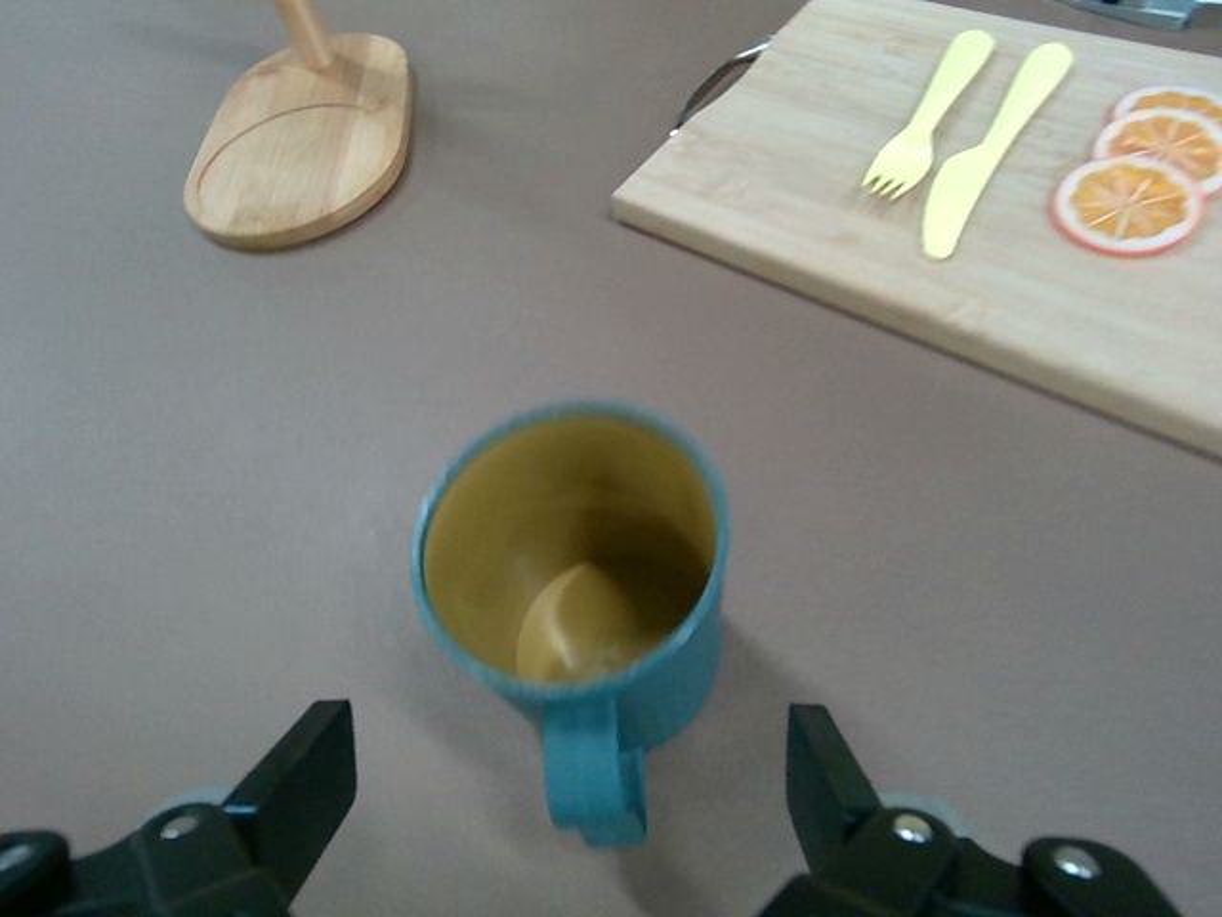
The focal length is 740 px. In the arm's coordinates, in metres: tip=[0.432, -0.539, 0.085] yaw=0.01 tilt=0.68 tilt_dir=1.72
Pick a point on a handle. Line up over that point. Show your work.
Handle: pixel (590, 784)
Going straight down, the gripper lands at: (576, 754)
Error right in the image ~ 0.003 m
Error up in the image ~ -0.006 m
Image right, in the arm's axes = (cos(yaw), sin(yaw)) = (cos(0.01), sin(0.01)) = (1.000, 0.010)
Image up, in the arm's axes = (-sin(yaw), cos(yaw)) = (-0.010, 1.000)
Move = error right * image right + error up * image up = 0.003 * (1.000, 0.010) + (-0.006) * (-0.010, 1.000) = (0.003, -0.006) m
Target = tip + move = (0.432, -0.539) + (0.003, -0.006) = (0.435, -0.545) m
Distance to move = sqrt(0.003**2 + (-0.006)**2) = 0.007 m
Already lined up (within 0.02 m)? 0.007 < 0.02, so yes
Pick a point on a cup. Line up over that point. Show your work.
Cup: pixel (571, 556)
Going straight down, the gripper lands at: (576, 754)
Error right in the image ~ -0.012 m
Error up in the image ~ 0.079 m
Image right, in the arm's axes = (cos(yaw), sin(yaw)) = (cos(0.01), sin(0.01)) = (1.000, 0.010)
Image up, in the arm's axes = (-sin(yaw), cos(yaw)) = (-0.010, 1.000)
Move = error right * image right + error up * image up = -0.012 * (1.000, 0.010) + 0.079 * (-0.010, 1.000) = (-0.013, 0.079) m
Target = tip + move = (0.432, -0.539) + (-0.013, 0.079) = (0.419, -0.460) m
Distance to move = sqrt((-0.013)**2 + 0.079**2) = 0.080 m
Already lined up (within 0.02 m)? 0.080 >= 0.02, so no
